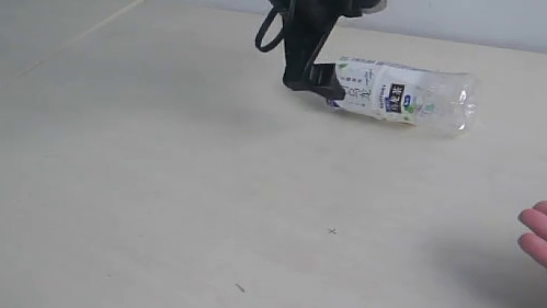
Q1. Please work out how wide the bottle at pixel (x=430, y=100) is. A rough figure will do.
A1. The bottle at pixel (x=430, y=100): about 6 cm.

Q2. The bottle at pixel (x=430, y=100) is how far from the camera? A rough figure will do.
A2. About 58 cm.

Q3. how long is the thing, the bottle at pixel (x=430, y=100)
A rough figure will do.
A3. Roughly 14 cm at its longest.

